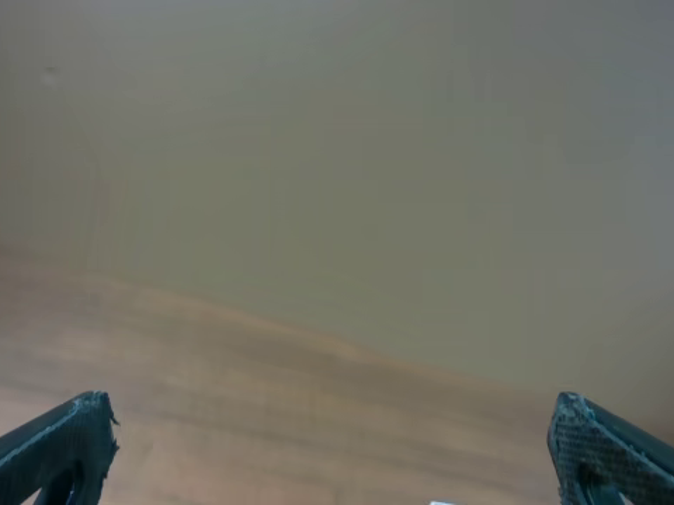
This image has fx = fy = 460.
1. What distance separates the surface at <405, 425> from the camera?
About 528 mm from the camera.
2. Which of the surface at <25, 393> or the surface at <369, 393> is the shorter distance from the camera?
I'd say the surface at <25, 393>.
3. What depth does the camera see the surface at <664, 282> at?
I'd estimate 663 mm.
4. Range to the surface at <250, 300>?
Roughly 661 mm from the viewpoint.
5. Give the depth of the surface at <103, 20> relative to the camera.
Close to 542 mm.
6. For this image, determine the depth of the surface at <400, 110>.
Estimated at 581 mm.
